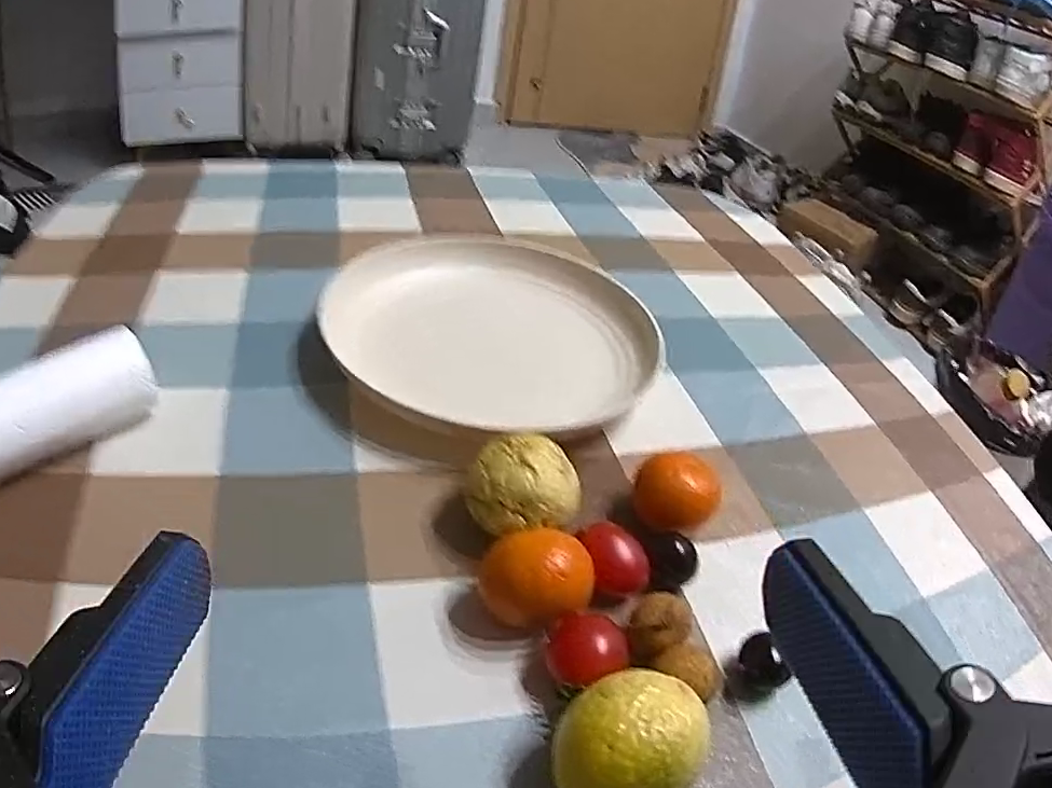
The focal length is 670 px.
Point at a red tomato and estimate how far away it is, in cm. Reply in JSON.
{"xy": [583, 649], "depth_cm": 21.1}
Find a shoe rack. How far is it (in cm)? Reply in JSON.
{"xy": [1001, 16], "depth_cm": 102.7}
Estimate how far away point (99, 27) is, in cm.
170.3
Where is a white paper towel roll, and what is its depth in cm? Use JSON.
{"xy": [84, 391], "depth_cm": 27.3}
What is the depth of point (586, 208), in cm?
62.3
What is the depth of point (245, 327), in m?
0.39
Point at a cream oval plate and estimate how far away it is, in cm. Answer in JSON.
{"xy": [468, 333], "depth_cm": 40.8}
